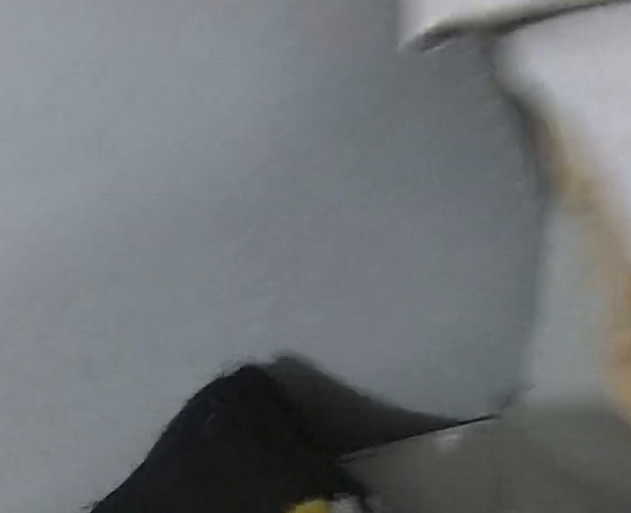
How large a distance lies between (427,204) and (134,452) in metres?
0.135

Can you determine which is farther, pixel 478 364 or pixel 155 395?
pixel 155 395

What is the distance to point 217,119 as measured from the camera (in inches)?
7.20

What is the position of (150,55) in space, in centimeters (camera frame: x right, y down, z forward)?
(-4.5, -5.7, 18.0)

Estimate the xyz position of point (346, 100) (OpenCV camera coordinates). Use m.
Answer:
(0.008, -0.040, 0.173)

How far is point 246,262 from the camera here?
0.195m

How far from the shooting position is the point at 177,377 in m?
0.213

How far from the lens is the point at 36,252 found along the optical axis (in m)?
0.211

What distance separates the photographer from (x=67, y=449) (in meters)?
0.237

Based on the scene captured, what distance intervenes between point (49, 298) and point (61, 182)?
41 mm

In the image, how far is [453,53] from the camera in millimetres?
164

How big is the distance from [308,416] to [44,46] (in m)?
0.137

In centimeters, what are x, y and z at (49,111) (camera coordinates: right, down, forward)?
(-7.9, -4.6, 19.3)

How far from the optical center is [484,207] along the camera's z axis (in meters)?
0.172

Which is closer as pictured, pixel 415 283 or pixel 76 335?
pixel 415 283

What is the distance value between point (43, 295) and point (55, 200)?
35mm

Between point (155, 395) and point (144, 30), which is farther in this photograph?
point (155, 395)

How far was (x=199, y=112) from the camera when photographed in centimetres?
18.3

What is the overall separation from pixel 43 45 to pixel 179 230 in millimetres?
71

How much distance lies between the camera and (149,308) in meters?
0.208
